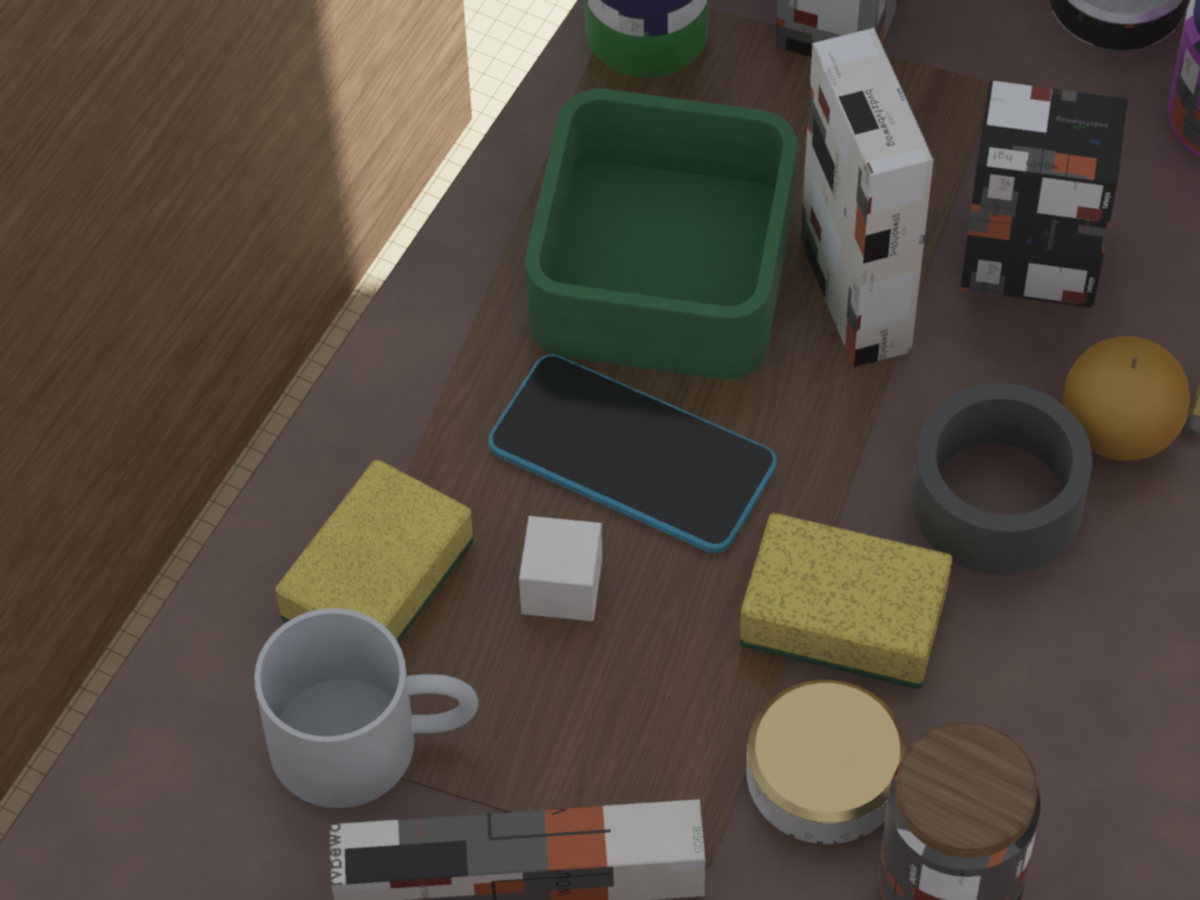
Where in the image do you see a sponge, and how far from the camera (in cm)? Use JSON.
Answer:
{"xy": [380, 552], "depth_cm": 189.2}

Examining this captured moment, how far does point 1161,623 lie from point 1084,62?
1.295 ft

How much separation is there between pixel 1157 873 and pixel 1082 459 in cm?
23.6

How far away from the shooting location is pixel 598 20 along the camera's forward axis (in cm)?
208.5

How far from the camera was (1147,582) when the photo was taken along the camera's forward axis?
1.918 metres

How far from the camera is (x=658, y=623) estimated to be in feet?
6.256

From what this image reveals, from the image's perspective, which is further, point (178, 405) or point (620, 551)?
point (178, 405)

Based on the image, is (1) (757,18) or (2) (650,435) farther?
(1) (757,18)

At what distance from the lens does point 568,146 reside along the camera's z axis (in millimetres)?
2019

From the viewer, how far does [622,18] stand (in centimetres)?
206.6

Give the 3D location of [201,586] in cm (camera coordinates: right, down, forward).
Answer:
(-22.3, 7.7, 192.5)

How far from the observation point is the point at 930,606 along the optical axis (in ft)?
6.120

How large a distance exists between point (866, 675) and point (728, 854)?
131 millimetres

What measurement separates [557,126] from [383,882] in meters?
0.483

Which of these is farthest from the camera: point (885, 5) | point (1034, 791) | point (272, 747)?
point (885, 5)

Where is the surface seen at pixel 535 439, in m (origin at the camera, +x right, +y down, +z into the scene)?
(-0.037, -0.006, 1.962)

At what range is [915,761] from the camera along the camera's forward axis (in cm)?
170.8

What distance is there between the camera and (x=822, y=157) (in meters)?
1.932
